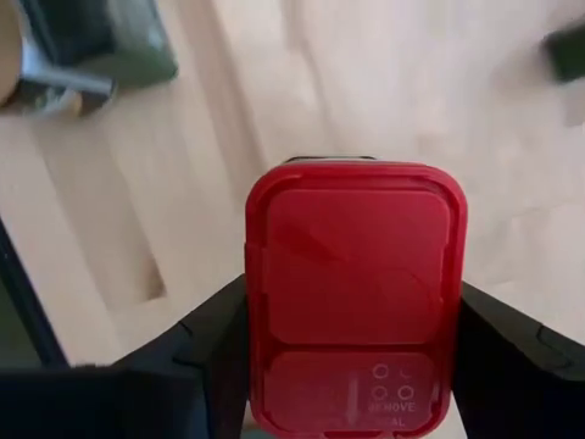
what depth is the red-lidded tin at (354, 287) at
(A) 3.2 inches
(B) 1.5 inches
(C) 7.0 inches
(A) 3.2 inches
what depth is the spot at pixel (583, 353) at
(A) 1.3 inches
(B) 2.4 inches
(B) 2.4 inches
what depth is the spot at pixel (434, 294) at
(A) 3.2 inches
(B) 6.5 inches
(A) 3.2 inches
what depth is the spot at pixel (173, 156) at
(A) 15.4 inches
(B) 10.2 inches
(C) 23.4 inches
(B) 10.2 inches
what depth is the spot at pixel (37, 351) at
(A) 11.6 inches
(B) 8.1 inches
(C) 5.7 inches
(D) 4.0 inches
(A) 11.6 inches
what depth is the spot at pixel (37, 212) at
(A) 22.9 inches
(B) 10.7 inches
(B) 10.7 inches
